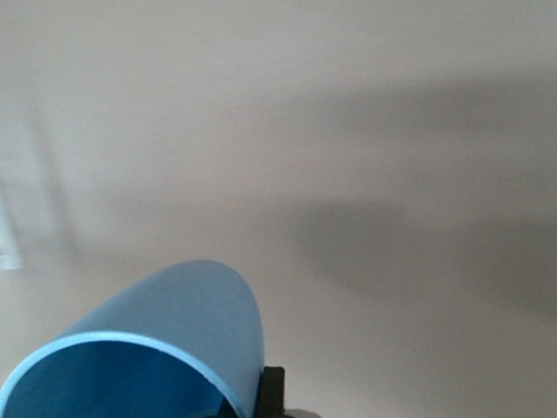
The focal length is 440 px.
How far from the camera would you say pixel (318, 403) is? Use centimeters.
~43.1 cm.
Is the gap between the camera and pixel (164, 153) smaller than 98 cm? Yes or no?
Yes.
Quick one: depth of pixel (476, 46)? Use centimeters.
~25.5 cm.
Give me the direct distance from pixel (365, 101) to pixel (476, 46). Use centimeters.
~7.8 cm.
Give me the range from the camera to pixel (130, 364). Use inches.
~7.4 in.
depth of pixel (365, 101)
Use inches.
~12.1 in.
